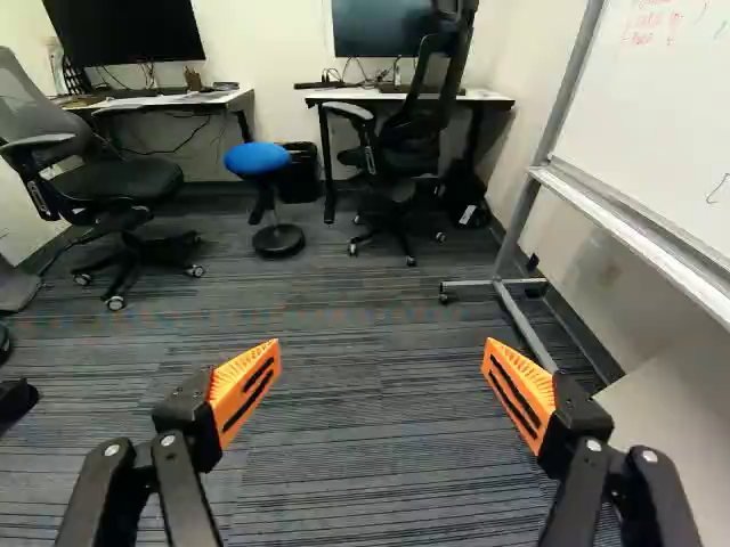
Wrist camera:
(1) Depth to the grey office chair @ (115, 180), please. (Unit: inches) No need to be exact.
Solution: 46 in
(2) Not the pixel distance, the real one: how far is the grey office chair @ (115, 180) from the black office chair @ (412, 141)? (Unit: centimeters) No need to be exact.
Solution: 135 cm
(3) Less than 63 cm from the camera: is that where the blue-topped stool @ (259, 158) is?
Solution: No
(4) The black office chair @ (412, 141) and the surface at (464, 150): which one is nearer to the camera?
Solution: The black office chair @ (412, 141)
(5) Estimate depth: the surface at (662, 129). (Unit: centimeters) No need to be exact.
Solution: 56 cm
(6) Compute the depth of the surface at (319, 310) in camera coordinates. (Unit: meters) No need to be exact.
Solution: 1.33 m
